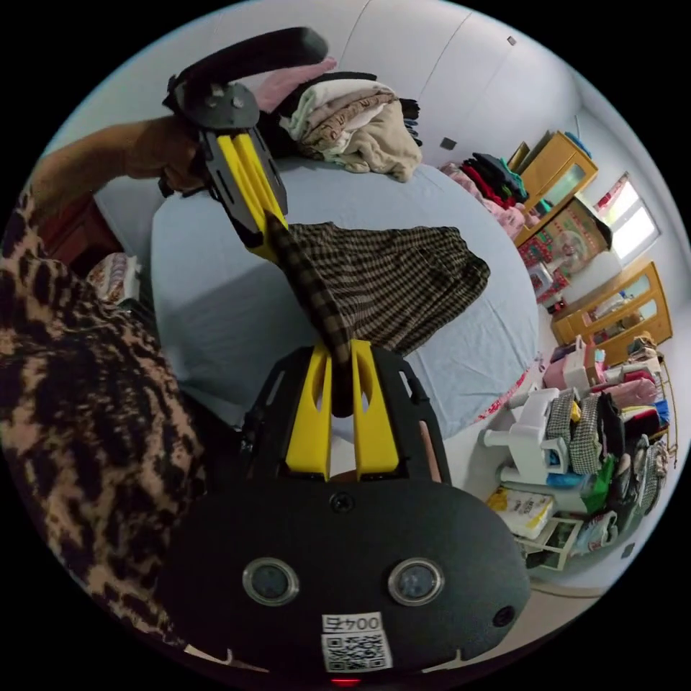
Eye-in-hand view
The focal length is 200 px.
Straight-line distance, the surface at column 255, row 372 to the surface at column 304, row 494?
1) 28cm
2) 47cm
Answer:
1
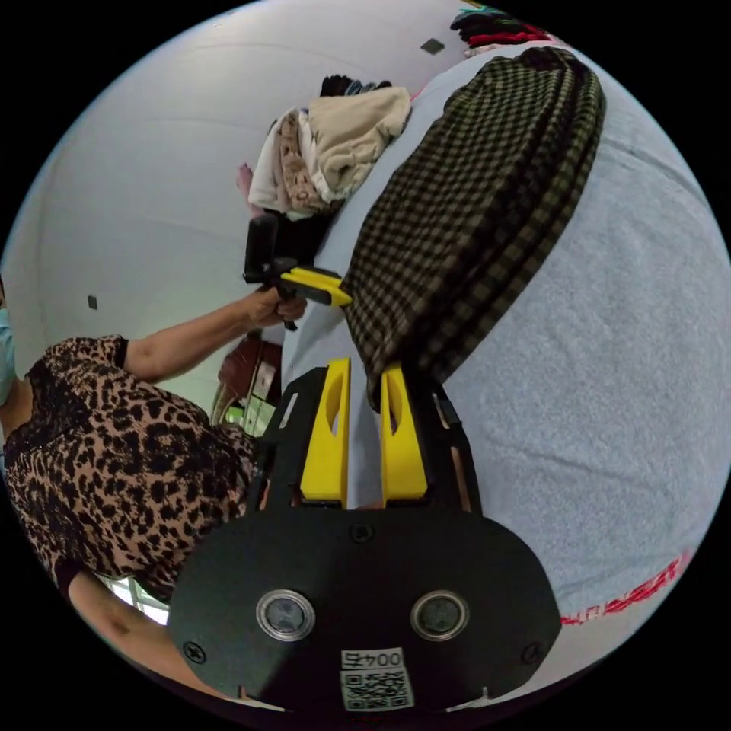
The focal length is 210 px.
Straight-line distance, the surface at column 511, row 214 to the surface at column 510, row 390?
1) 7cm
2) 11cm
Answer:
2
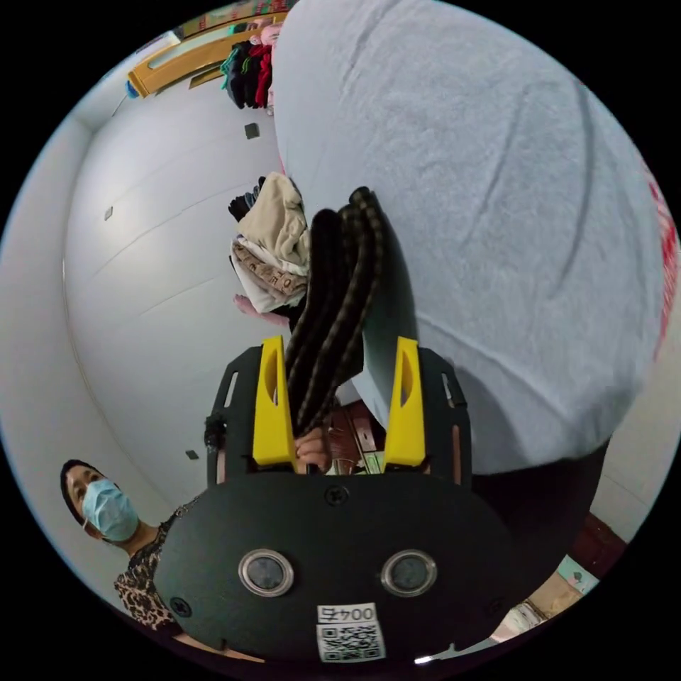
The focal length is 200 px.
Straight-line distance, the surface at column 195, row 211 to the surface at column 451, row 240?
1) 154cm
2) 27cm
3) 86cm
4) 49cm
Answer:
1
